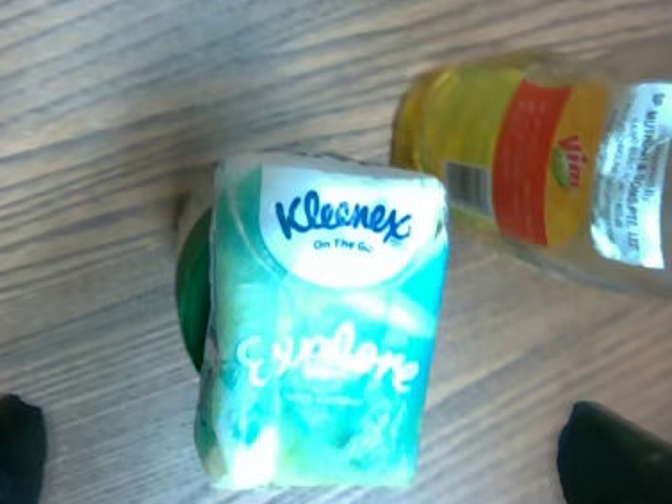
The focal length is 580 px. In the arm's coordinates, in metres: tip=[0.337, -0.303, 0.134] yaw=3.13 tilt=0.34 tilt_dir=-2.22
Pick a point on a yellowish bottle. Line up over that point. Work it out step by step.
Yellowish bottle: pixel (606, 159)
Going straight down, the gripper lands at: (261, 354)
Offset right in the image ≈ 0.072 m
Offset up in the image ≈ 0.042 m
Image right, in the arm's axes = (cos(yaw), sin(yaw)) = (cos(3.13), sin(3.13)) = (-1.000, 0.012)
Image up, in the arm's axes = (-sin(yaw), cos(yaw)) = (-0.012, -1.000)
Move = offset right * image right + offset up * image up = 0.072 * (-1.000, 0.012) + 0.042 * (-0.012, -1.000) = (-0.073, -0.041) m
Target = tip + move = (0.337, -0.303) + (-0.073, -0.041) = (0.264, -0.344) m
Distance to move = sqrt((-0.073)^2 + (-0.041)^2) = 0.084 m
Lined up already (within 0.02 m)? 0.084 >= 0.02, so no
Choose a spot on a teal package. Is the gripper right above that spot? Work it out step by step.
Teal package: pixel (330, 225)
Going straight down, the gripper lands at: (261, 354)
Offset right in the image ≈ 0.015 m
Offset up in the image ≈ 0.028 m
Image right, in the arm's axes = (cos(yaw), sin(yaw)) = (cos(3.13), sin(3.13)) = (-1.000, 0.012)
Image up, in the arm's axes = (-sin(yaw), cos(yaw)) = (-0.012, -1.000)
Move = offset right * image right + offset up * image up = 0.015 * (-1.000, 0.012) + 0.028 * (-0.012, -1.000) = (-0.015, -0.028) m
Target = tip + move = (0.337, -0.303) + (-0.015, -0.028) = (0.322, -0.331) m
Distance to move = sqrt((-0.015)^2 + (-0.028)^2) = 0.032 m
Lined up (within 0.02 m)? 0.032 >= 0.02, so no
